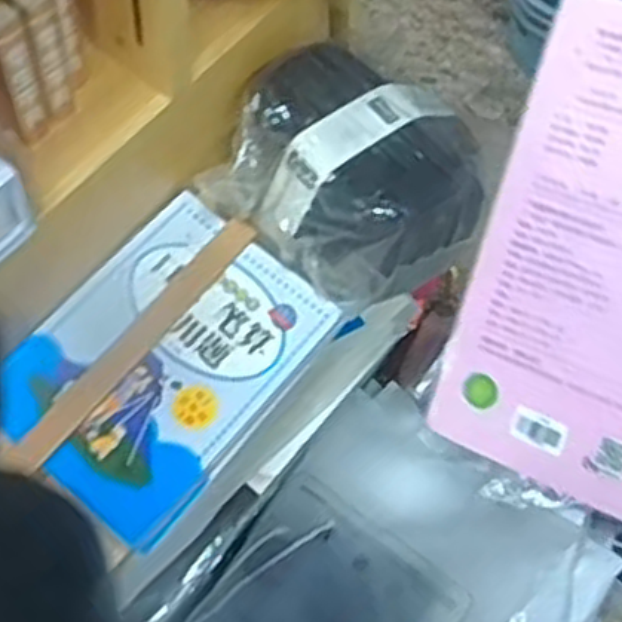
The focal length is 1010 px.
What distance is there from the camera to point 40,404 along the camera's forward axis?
36.83 inches

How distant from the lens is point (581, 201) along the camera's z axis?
0.44 meters

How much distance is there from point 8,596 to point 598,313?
0.31 metres

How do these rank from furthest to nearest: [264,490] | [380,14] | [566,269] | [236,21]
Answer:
[380,14] > [264,490] > [236,21] > [566,269]

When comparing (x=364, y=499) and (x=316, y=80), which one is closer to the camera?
(x=316, y=80)

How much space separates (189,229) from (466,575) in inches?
20.75

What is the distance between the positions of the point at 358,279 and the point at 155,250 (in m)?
0.21

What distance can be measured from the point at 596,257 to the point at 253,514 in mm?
810

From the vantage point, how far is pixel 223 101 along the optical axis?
40.73 inches

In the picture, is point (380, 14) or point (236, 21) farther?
point (380, 14)

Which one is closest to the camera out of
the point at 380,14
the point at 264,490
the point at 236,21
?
the point at 236,21

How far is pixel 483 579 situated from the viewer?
3.990ft

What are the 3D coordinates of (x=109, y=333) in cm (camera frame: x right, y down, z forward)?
(-19.8, 2.1, 98.4)

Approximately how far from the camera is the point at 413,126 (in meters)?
0.99

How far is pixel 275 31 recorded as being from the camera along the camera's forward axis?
1.02 metres

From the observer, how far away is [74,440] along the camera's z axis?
3.056 ft

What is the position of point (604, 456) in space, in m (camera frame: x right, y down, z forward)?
(0.127, 0.062, 0.450)

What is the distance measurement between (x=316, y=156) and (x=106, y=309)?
25.7 cm

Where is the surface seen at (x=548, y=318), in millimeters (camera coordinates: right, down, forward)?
(104, 3, 450)

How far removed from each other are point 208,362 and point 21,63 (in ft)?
1.11

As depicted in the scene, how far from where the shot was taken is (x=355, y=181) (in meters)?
0.93

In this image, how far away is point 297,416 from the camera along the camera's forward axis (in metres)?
1.21

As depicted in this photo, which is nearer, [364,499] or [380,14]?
[364,499]
